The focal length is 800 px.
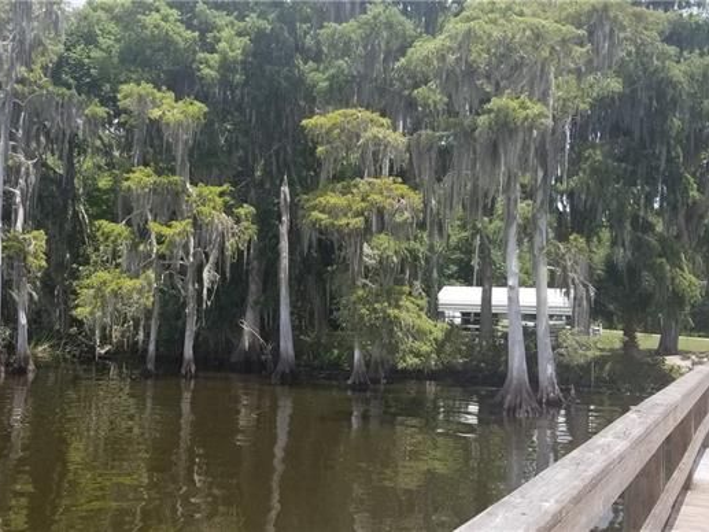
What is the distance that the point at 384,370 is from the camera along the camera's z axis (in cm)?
2706

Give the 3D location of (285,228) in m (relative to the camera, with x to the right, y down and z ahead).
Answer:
(-2.34, -1.29, 27.10)

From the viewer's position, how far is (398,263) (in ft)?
78.3

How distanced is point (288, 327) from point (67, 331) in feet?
34.3

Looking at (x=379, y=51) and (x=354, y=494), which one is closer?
(x=354, y=494)

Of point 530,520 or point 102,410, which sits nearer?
point 530,520

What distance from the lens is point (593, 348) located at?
2636 centimetres

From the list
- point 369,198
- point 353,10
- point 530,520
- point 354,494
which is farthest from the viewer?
point 353,10

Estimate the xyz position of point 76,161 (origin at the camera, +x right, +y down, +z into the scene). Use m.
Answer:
(-11.39, -4.29, 32.34)

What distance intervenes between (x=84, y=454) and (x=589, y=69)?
51.0 ft

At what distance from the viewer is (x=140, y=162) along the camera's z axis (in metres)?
27.9

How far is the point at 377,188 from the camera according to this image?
2233cm

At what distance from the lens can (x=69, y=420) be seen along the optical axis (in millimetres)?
17301

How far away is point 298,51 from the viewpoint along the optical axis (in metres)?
30.0

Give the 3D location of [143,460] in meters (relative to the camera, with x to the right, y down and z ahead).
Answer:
(-3.60, 3.30, 13.49)

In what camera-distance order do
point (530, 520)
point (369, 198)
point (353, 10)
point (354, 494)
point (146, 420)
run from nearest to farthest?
point (530, 520)
point (354, 494)
point (146, 420)
point (369, 198)
point (353, 10)

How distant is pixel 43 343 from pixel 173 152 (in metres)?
9.79

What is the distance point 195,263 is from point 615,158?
544 inches

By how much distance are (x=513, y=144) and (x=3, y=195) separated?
1744 cm

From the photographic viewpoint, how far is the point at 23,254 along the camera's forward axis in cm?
2619

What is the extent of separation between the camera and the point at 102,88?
103 ft

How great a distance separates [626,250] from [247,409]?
484 inches
